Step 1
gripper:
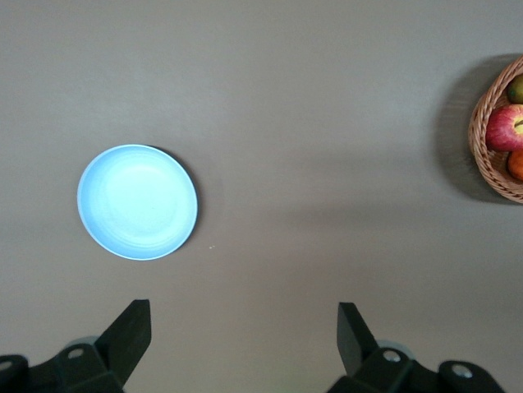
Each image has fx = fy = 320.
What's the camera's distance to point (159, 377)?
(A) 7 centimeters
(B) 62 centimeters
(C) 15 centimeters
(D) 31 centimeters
(B)
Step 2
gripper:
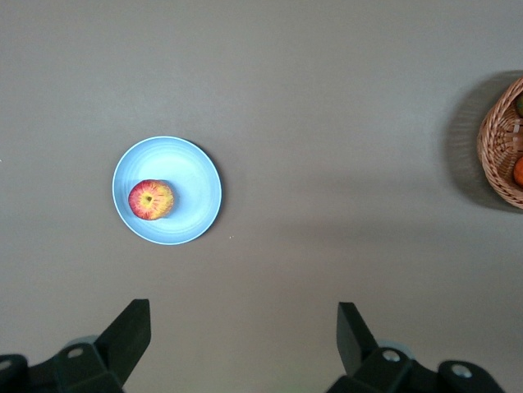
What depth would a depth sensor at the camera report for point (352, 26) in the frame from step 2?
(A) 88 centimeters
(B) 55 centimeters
(B)
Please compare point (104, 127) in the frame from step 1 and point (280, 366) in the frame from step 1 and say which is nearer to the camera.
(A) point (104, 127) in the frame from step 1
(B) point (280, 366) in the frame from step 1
(A)
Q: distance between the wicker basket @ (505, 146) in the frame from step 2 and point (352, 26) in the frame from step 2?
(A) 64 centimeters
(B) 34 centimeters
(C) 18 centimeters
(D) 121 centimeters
(B)
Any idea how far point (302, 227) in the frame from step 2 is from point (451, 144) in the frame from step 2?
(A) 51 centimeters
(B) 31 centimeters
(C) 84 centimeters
(B)
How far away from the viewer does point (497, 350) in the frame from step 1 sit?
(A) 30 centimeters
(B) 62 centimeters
(B)
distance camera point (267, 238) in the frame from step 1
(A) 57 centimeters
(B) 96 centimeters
(A)
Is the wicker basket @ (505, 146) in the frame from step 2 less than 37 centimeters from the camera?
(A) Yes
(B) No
(B)
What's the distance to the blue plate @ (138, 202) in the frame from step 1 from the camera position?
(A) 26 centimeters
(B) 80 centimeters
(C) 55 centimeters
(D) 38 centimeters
(C)
